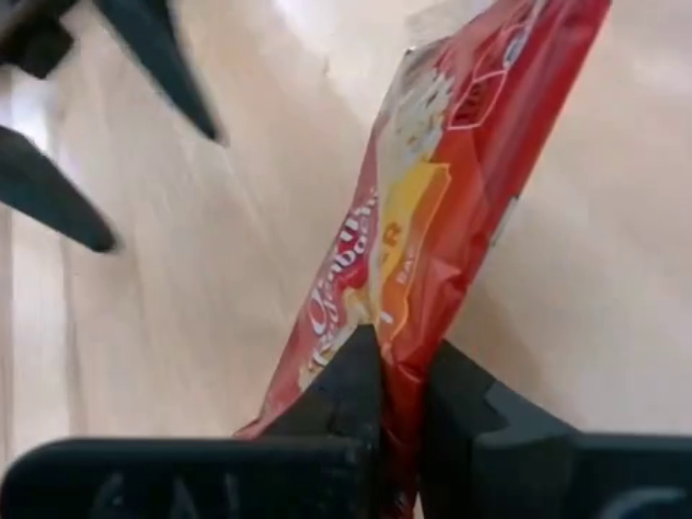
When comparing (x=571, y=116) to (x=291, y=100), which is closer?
(x=571, y=116)

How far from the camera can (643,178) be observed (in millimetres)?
163

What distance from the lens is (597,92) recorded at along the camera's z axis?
0.605 ft

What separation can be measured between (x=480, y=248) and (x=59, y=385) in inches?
9.58

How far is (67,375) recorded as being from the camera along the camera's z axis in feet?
0.78

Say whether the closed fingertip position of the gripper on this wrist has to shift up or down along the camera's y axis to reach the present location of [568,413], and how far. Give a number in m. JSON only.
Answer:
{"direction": "down", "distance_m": 0.028}

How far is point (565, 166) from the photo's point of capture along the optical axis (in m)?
0.18

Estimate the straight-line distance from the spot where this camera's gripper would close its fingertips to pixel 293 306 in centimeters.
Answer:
9.5

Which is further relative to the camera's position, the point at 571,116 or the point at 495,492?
the point at 571,116

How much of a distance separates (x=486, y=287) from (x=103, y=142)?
0.936ft

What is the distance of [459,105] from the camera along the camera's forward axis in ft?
0.30

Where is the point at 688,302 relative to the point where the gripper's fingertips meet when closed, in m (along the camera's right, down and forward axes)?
(0.095, -0.006, 0.033)

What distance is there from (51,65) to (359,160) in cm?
12.8

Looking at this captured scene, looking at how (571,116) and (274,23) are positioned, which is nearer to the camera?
(571,116)

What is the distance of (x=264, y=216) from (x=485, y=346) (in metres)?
0.12

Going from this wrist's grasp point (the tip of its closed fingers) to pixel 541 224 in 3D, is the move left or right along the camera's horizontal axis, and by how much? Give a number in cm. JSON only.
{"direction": "right", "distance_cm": 6.3}

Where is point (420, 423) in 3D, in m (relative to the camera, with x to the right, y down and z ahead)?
(0.012, 0.027, 0.078)

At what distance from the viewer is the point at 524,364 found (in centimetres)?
15.3

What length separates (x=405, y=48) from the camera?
0.24 metres

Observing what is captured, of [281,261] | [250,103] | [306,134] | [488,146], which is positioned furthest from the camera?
[250,103]

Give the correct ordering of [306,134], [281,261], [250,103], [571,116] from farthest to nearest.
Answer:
[250,103] → [306,134] → [281,261] → [571,116]

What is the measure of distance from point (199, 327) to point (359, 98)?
0.451 ft

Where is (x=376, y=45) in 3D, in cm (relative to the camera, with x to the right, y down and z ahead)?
(1.6, -11.4, 24.9)

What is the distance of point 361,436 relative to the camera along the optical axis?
58 mm

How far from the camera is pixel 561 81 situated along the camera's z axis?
0.07 meters

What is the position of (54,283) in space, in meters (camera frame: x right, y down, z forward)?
(-0.177, 0.014, 0.277)

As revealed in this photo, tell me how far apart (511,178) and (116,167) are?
291 mm
